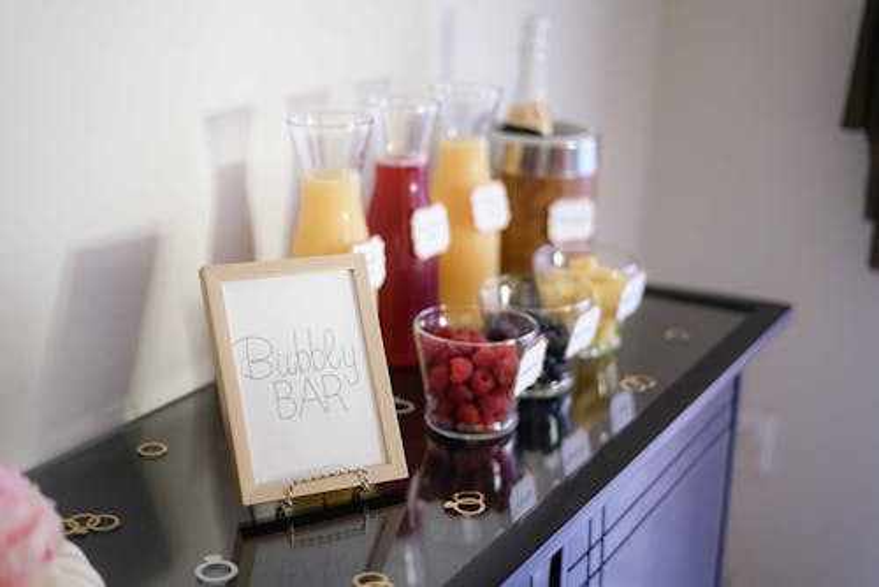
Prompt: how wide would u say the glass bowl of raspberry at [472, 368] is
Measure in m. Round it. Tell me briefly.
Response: About 0.1 m, judging by the image.

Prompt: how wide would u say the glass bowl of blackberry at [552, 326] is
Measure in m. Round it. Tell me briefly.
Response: About 0.1 m, judging by the image.

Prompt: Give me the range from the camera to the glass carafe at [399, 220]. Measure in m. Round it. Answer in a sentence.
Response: It's about 1.6 m away.

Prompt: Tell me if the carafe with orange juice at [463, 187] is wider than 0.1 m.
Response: no

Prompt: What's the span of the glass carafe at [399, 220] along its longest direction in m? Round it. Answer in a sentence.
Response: I'd put the glass carafe at [399, 220] at 0.3 m.

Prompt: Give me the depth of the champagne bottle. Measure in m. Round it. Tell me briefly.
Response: About 1.8 m from the camera.

